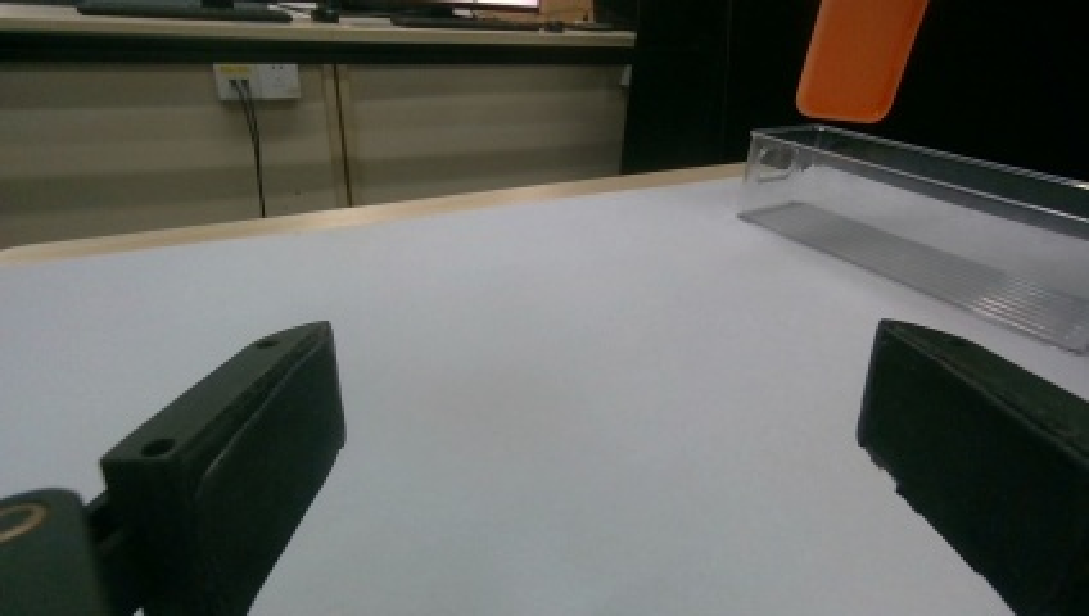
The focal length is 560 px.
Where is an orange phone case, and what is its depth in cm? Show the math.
Location: (864, 32)
Endpoints: (810, 43), (902, 68)
Size in pixels = sqrt((902 - 810)**2 + (68 - 43)**2) = 95 px
True size ~ 6.5 cm
Distance = focal length * true size / size in pixels = 560 * 6.5 / 95 = 38.3 cm
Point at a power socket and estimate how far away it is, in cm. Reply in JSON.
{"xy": [270, 80], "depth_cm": 125.2}
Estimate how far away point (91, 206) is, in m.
1.185
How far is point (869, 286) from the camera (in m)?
0.374
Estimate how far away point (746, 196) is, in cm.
46.9
